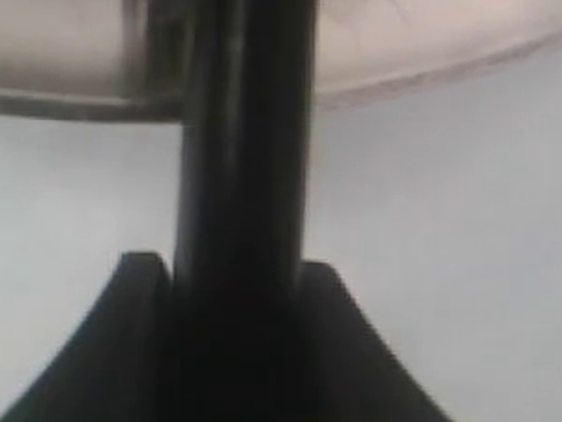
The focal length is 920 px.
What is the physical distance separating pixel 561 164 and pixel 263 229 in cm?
7.1

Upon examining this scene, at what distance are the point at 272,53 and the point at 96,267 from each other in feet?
0.191

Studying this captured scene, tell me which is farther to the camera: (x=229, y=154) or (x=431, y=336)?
(x=431, y=336)

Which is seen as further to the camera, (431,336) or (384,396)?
(431,336)

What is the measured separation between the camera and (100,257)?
5.70 inches

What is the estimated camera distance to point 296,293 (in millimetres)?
110

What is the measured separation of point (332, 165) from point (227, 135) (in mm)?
45

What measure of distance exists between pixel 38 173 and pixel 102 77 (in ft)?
0.062

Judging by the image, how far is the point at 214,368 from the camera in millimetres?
107

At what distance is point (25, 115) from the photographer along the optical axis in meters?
0.128

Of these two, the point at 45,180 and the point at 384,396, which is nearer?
the point at 384,396

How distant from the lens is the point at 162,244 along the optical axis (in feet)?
0.479

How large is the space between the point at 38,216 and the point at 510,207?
7.8cm

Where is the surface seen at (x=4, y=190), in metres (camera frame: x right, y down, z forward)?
(-0.041, -0.003, 0.135)

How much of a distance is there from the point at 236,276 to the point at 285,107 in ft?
0.065

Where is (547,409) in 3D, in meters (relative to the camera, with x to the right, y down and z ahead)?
(0.052, 0.038, 0.188)

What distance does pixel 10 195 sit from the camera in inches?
5.32

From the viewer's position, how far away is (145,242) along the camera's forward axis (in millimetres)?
145

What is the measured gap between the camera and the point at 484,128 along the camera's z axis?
0.148 m

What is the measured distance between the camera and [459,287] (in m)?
0.165

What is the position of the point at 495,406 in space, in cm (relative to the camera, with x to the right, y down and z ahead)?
(4.1, 3.7, 18.3)
